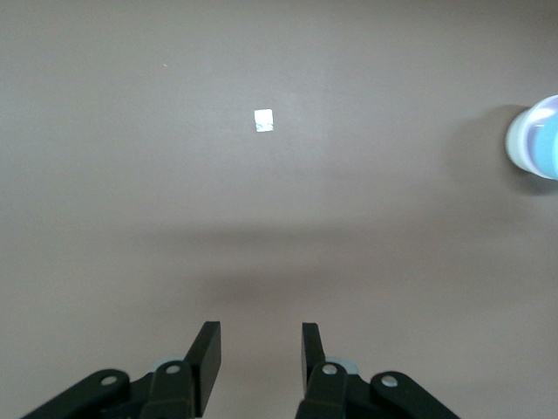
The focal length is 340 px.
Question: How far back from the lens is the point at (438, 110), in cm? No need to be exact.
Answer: roughly 50 centimeters

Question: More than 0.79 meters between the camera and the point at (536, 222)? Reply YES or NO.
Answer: NO

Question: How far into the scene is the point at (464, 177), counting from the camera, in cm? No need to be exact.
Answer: roughly 52 centimeters

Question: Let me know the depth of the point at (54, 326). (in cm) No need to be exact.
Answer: roughly 52 centimeters

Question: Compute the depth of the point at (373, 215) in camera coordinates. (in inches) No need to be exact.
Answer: roughly 20 inches

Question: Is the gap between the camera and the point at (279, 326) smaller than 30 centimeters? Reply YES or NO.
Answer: NO

